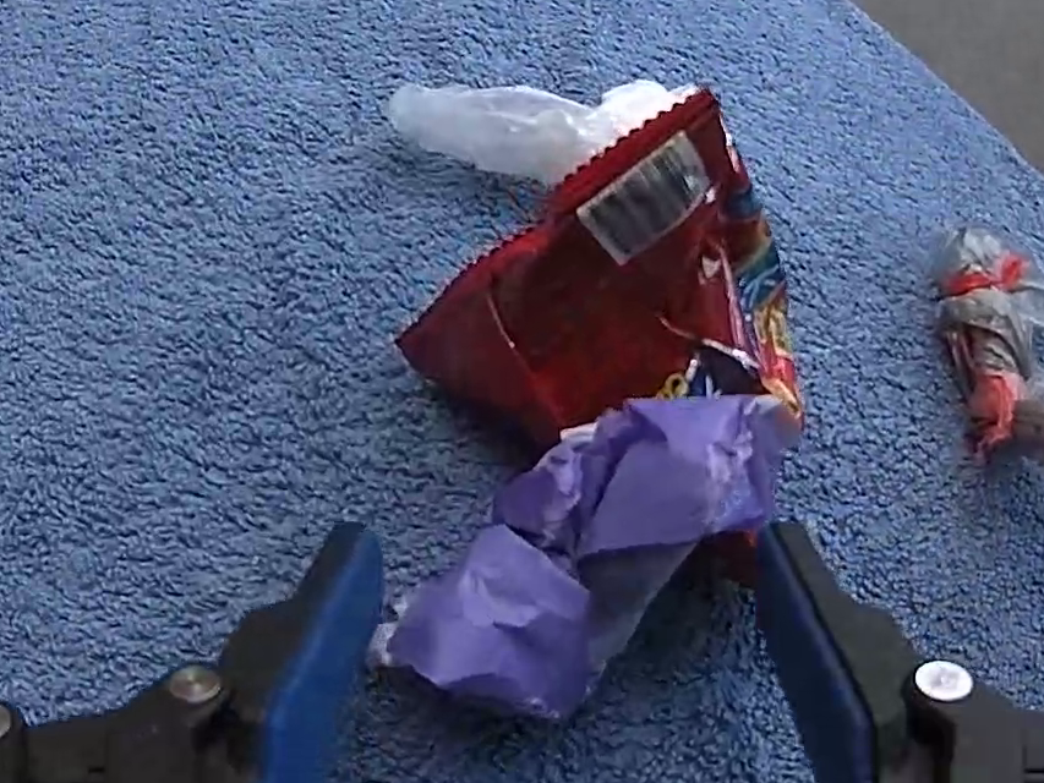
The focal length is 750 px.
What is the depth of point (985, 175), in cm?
30.9
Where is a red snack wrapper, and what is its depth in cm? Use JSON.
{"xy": [643, 283], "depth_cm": 13.5}
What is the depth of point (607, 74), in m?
0.265
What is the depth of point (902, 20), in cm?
78.9
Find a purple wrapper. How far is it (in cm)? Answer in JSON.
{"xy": [548, 592], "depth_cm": 10.8}
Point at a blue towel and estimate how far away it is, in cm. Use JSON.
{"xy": [17, 377], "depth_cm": 13.7}
